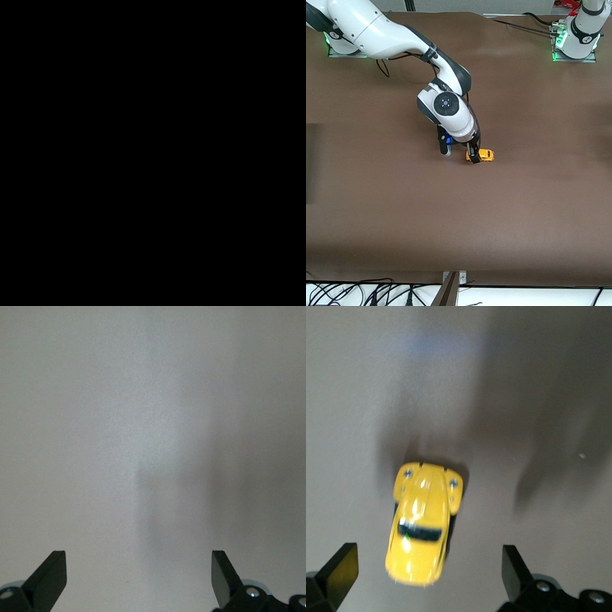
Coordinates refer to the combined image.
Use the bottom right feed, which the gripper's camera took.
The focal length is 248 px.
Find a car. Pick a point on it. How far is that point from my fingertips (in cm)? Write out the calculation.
Where the fingertips would meet: pixel (432, 549), depth: about 16.4 cm
Car: pixel (420, 522), depth: about 15.8 cm
Forward = object depth - fingertip depth = 15.8 - 16.4 = -0.6 cm
Right of the fingertips: about -0.7 cm
Down from the fingertips: about -1.9 cm
Total distance = sqrt(forward^2 + right^2 + down^2) = sqrt((-0.6)^2 + (-0.7)^2 + (-1.9)^2) = 2.1 cm
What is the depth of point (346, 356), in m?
0.154
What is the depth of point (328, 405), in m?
0.166
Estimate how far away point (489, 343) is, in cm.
14.4
